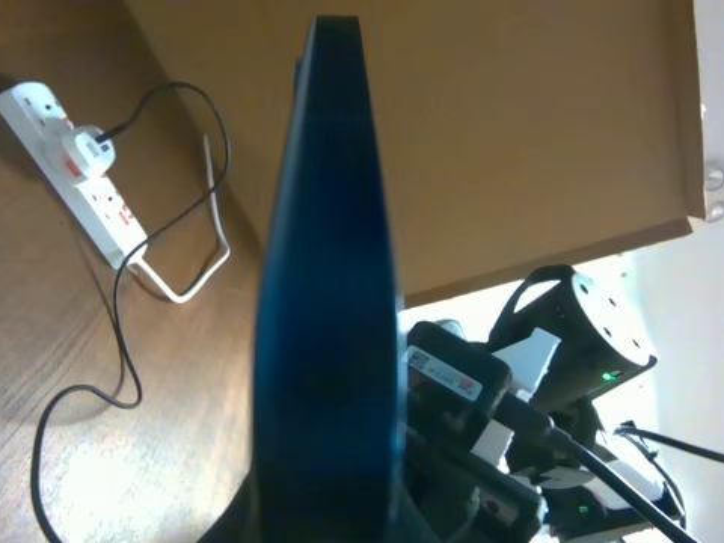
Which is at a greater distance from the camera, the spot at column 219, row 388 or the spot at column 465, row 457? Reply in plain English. Comparing the spot at column 219, row 388 with the spot at column 465, row 457, the object at greater depth is the spot at column 219, row 388.
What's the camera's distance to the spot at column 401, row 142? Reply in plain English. The spot at column 401, row 142 appears at a camera distance of 34.3 inches.
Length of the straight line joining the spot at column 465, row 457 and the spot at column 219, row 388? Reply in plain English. The direct distance between the spot at column 465, row 457 and the spot at column 219, row 388 works out to 20.7 inches.
